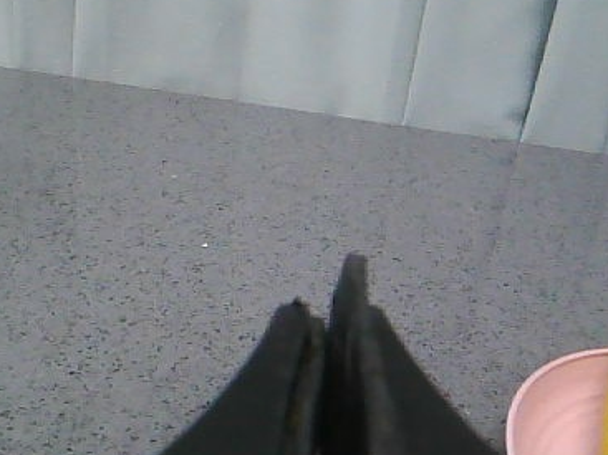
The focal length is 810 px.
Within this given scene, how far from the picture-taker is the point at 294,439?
8.7cm

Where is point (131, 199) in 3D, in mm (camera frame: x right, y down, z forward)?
(-120, -20, 574)

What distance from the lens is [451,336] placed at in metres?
0.473

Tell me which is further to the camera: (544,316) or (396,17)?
(396,17)

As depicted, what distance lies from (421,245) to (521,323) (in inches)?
3.92

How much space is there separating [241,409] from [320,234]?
47.7cm

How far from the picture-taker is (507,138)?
30.58 inches

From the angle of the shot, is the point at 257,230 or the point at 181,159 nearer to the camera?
the point at 257,230

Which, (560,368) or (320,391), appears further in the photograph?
(560,368)

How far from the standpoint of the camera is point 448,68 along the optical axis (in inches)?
29.30

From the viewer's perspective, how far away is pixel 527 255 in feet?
1.886

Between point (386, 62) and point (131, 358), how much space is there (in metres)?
0.425

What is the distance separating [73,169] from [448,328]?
0.985 feet

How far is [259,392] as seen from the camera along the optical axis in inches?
3.64

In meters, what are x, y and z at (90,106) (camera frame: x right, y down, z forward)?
(-0.187, -0.106, 0.717)

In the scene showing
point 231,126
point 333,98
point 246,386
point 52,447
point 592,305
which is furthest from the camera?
point 333,98

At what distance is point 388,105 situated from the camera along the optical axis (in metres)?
0.768

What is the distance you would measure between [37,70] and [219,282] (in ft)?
1.281

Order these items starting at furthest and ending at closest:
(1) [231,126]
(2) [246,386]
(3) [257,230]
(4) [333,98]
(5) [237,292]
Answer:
(4) [333,98] → (1) [231,126] → (3) [257,230] → (5) [237,292] → (2) [246,386]

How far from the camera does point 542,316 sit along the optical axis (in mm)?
504

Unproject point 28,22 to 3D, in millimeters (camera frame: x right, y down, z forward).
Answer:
(-253, -190, 754)

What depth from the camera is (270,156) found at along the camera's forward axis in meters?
0.669

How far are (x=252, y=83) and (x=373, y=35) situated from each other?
0.124 meters
